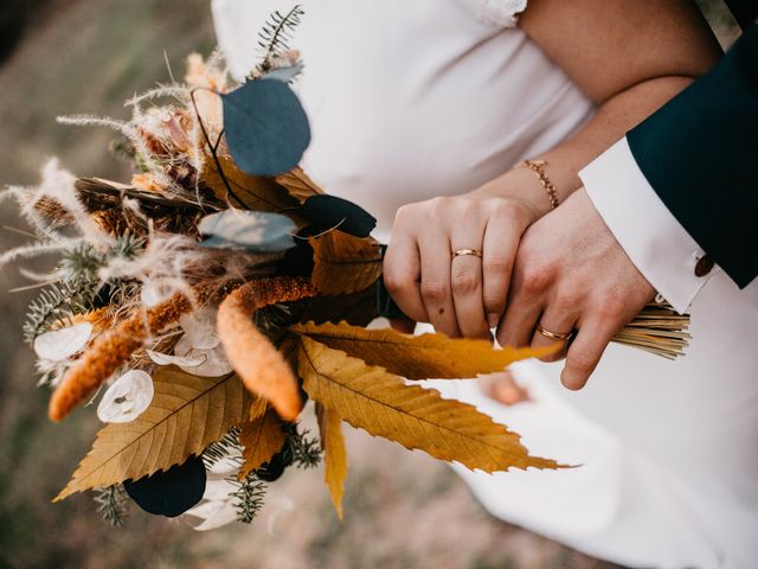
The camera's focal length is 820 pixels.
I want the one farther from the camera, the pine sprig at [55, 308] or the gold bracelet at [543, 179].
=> gold bracelet
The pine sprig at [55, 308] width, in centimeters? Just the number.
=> 2.2
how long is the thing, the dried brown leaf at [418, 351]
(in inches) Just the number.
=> 5.4
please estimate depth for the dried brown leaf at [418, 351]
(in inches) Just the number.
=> 16.3
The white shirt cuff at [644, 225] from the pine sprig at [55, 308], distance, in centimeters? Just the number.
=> 33.2
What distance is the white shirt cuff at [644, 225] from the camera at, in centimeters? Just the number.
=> 46.7
